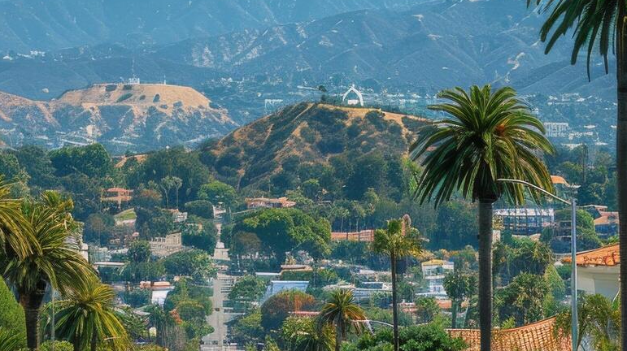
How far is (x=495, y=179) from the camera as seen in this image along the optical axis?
195ft

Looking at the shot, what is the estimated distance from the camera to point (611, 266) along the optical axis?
6611 cm

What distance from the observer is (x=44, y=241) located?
242 ft

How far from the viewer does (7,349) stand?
2906 inches

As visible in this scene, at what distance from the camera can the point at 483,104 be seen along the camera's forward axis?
2407 inches

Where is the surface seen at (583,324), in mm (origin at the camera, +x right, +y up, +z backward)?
(9915, -5492, -56772)

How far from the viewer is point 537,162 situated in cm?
6176

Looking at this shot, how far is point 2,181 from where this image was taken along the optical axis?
2669 inches

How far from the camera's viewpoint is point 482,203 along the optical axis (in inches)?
2419

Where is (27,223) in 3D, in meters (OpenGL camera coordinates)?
(-12.75, -2.16, -67.03)

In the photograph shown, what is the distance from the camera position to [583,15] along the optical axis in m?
46.6

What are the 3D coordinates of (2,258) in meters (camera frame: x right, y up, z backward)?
(-14.62, -3.92, -70.57)
